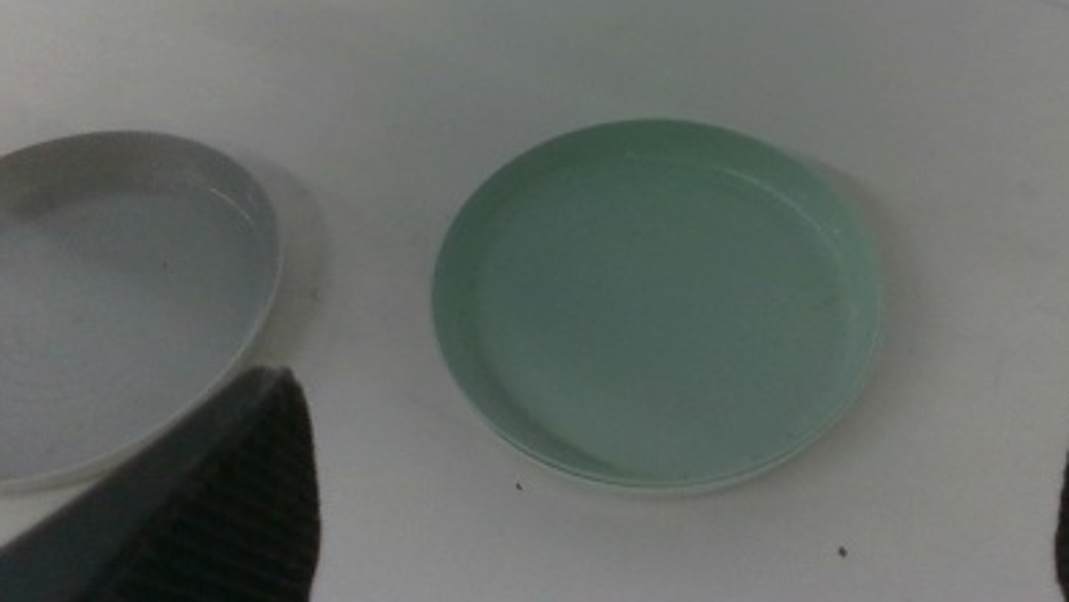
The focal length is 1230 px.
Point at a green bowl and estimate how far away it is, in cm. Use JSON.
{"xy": [662, 294], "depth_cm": 53.6}
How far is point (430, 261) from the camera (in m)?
0.550
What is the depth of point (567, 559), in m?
0.456
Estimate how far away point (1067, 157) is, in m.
0.595
